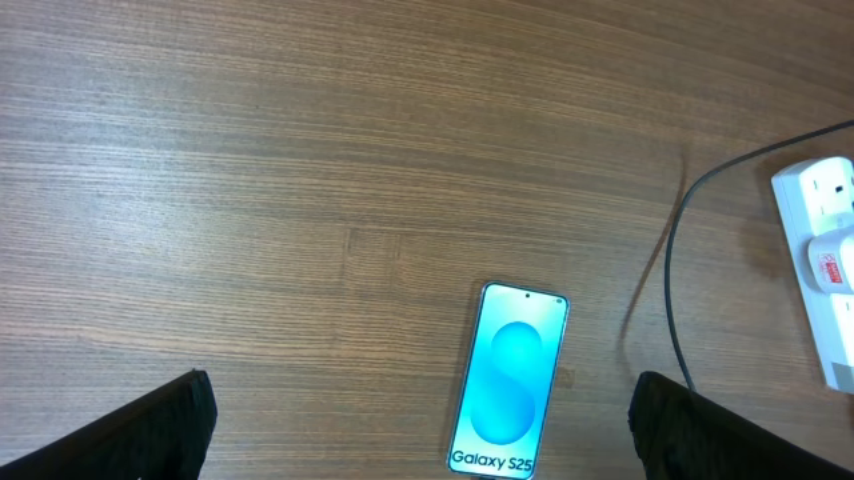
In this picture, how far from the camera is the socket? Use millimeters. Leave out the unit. 352
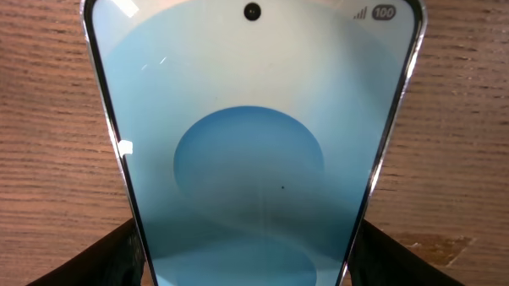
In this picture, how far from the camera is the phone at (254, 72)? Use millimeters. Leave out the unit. 63
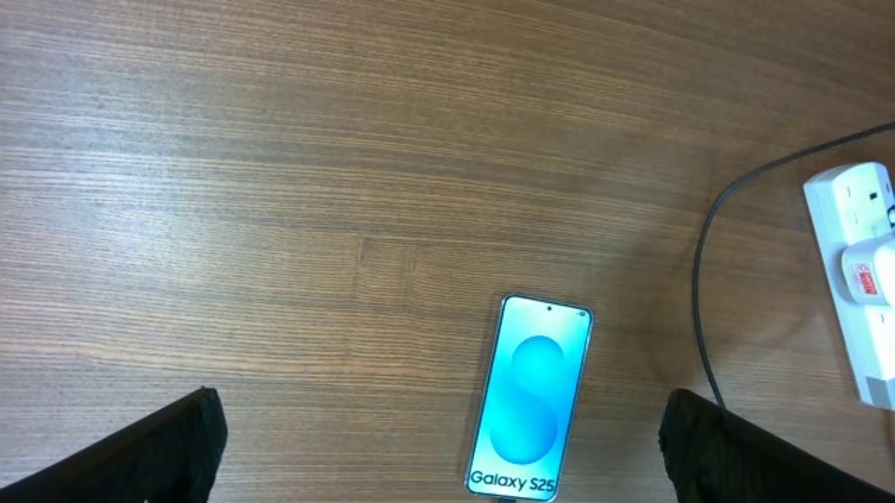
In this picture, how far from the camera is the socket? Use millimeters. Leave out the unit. 354
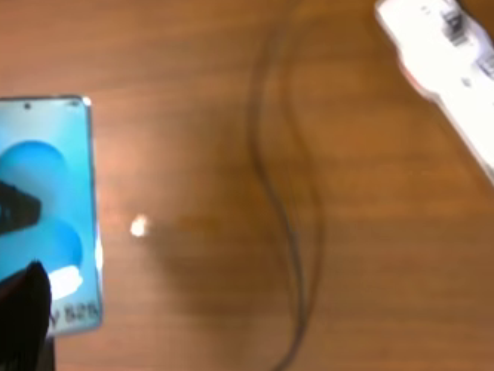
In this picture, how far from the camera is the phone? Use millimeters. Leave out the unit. 281
